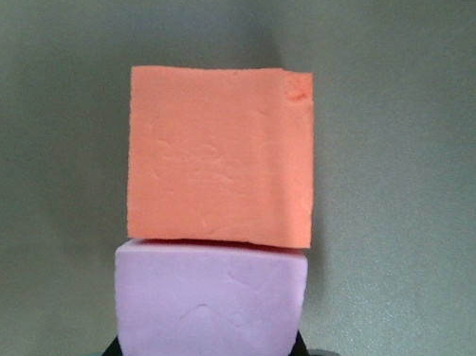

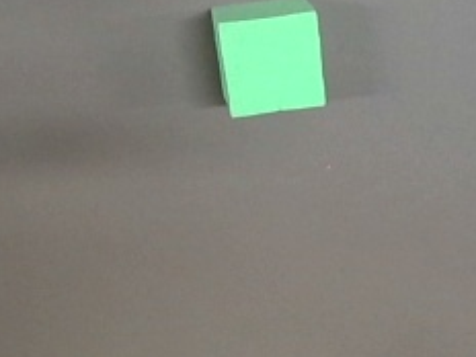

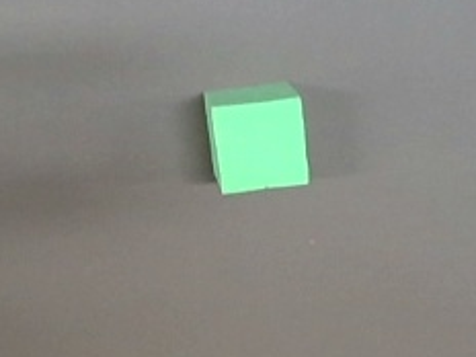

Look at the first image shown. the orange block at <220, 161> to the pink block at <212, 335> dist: 0.054m
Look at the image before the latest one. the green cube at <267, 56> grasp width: 0.062m
